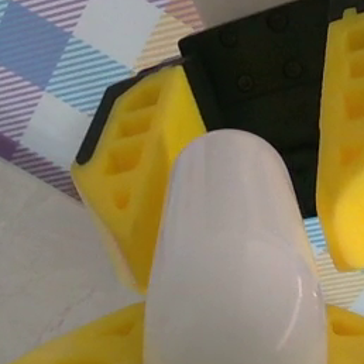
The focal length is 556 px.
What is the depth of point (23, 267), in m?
0.562
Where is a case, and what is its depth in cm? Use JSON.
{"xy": [230, 296], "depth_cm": 5.8}
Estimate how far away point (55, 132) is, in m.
0.754
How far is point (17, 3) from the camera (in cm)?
69.8
